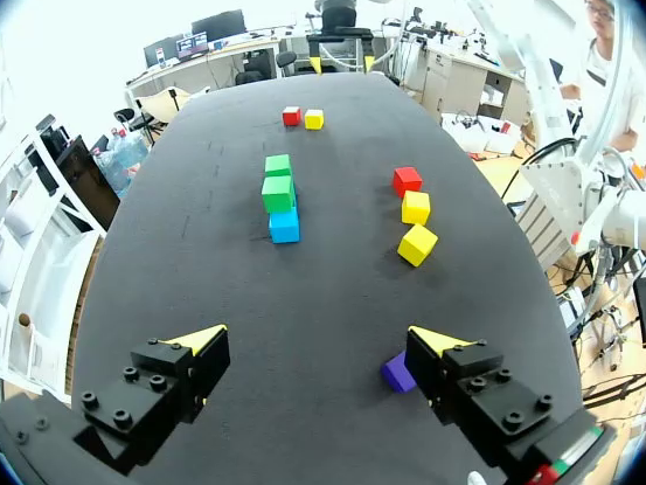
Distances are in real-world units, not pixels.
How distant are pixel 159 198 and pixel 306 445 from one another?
41.7 centimetres

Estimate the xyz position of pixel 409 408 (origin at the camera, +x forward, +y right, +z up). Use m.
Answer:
(0.178, 0.080, -0.152)

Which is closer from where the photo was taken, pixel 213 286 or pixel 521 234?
pixel 213 286

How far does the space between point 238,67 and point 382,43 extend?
171.1 cm

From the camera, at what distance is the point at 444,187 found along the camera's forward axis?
1.127ft

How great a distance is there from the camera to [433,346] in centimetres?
8.4

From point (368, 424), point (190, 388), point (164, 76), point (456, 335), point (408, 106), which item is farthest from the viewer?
point (164, 76)

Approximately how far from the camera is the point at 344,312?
0.238 m

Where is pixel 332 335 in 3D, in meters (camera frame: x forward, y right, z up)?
(0.224, 0.009, -0.090)

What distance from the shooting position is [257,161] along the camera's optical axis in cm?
39.1

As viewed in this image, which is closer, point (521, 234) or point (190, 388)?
point (190, 388)

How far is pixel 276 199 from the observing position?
10.22 inches

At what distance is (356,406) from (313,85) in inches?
29.42

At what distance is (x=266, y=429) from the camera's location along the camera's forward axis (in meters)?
0.169

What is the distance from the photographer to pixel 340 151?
400mm

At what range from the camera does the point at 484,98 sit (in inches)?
62.38

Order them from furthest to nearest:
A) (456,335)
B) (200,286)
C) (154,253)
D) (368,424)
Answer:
(154,253) > (200,286) > (456,335) > (368,424)

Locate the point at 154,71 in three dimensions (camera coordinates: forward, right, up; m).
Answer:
(1.661, -1.765, 1.807)

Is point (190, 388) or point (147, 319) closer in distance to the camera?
point (190, 388)

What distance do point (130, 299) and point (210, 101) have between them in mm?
645

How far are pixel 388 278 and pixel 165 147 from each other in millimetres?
550

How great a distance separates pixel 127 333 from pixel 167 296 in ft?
0.254

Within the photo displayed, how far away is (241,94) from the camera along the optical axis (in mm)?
621
